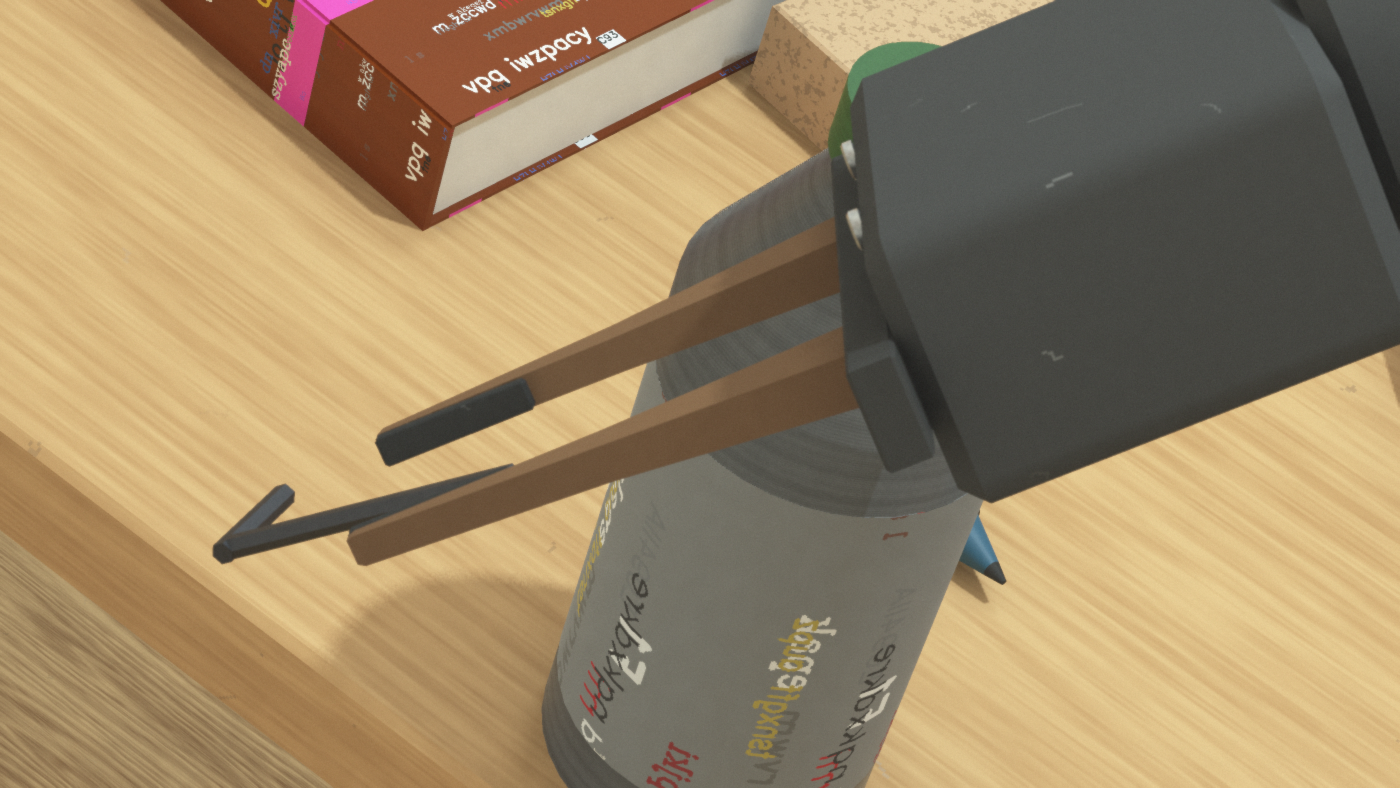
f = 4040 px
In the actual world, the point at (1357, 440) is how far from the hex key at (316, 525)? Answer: 42.7 centimeters.
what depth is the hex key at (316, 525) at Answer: 50.5 centimeters.
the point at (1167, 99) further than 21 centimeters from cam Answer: Yep.
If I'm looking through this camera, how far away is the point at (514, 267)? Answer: 86.2 centimeters.
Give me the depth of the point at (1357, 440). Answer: 88.6 centimeters.
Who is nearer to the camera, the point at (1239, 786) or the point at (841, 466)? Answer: The point at (841, 466).
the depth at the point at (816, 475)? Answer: 68.5 centimeters.
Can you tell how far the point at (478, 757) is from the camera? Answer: 76.5 centimeters.
